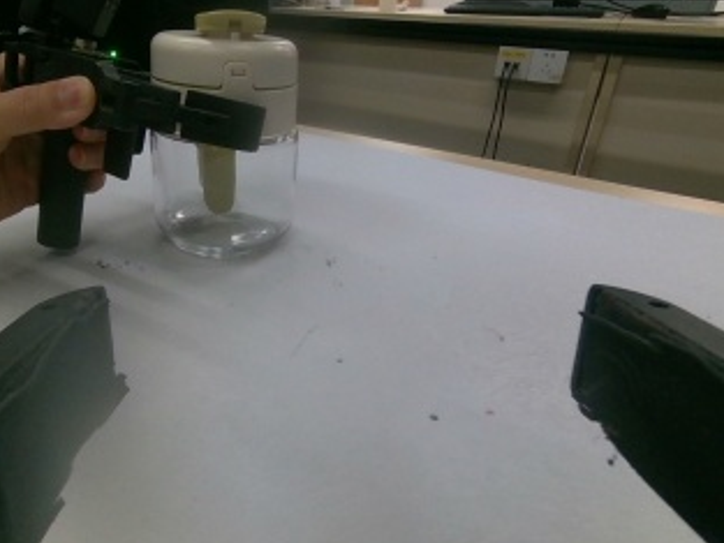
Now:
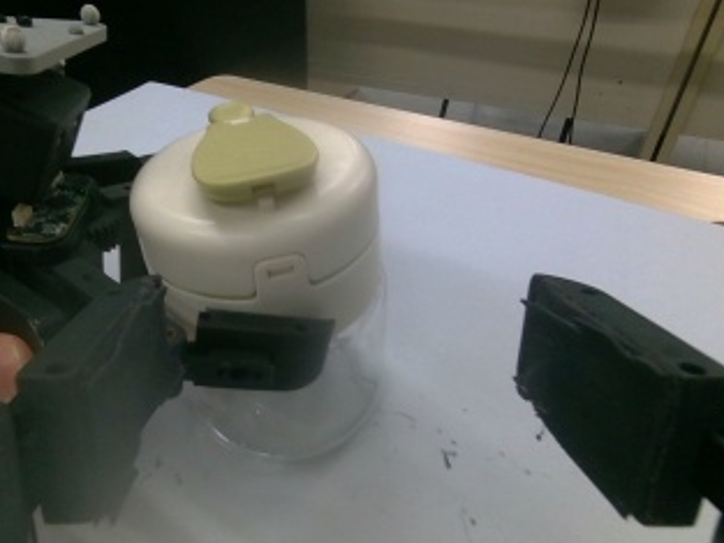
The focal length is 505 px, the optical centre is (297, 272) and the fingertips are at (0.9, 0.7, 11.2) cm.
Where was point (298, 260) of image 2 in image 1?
[248, 67]
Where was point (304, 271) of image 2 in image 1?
[251, 78]
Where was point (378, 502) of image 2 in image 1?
[279, 277]
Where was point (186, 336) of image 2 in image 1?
[179, 100]
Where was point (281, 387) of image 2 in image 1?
[232, 138]
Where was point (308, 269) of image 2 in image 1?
[254, 78]
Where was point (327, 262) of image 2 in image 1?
[264, 79]
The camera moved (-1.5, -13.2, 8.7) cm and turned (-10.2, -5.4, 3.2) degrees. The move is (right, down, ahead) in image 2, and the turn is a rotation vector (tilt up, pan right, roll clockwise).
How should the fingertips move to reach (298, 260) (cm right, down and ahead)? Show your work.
Match in image 1: (248, 67)
Lens distortion: small
Without the rotation = (248, 67) rotated by (10.2, 5.4, -3.2) degrees = (278, -43)
Shift in y = -43 − 260 = -303 px
Pixels from centre = -43 − 272 = -315 px
Depth = (focal length × move down − pixels from centre × move ahead) ÷ shift = (505 × (-13.2) − (-315) × 8.7) ÷ (-303) = (-6666 − (-2740.5)) ÷ (-303) = -3925.5 ÷ (-303) = 13.0 cm
Right of the camera = (x − centre x) × depth ÷ focal length = (298 − 297) × 13.0 ÷ 505 = 0.0 cm
Down from the camera = (y − centre y) × depth ÷ focal length = (260 − 272) × 13.0 ÷ 505 = -0.3 cm
Offset = (right, down, depth) − fingertips = (0.0, -0.3, 13.0) − (0.9, 0.7, 11.2) = (-0.9, -1.0, 1.8) cm
Between the fingers? no
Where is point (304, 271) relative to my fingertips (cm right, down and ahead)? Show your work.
Match in image 1: (251, 78)
Lens distortion: small
Without the rotation = (251, 78) rotated by (10.2, 5.4, -3.2) degrees = (283, -31)
Shift in y = -31 − 271 = -302 px
Pixels from centre = -31 − 272 = -303 px
Depth = (focal length × move down − pixels from centre × move ahead) ÷ shift = (505 × (-13.2) − (-303) × 8.7) ÷ (-302) = (-6666 − (-2636.1)) ÷ (-302) = -4029.9 ÷ (-302) = 13.3 cm
Right of the camera = (x − centre x) × depth ÷ focal length = (304 − 297) × 13.3 ÷ 505 = 0.2 cm
Down from the camera = (y − centre y) × depth ÷ focal length = (271 − 272) × 13.3 ÷ 505 = 0.0 cm
Offset = (right, down, depth) − fingertips = (0.2, 0.0, 13.3) − (0.9, 0.7, 11.2) = (-0.7, -0.7, 2.1) cm
Between the fingers? no
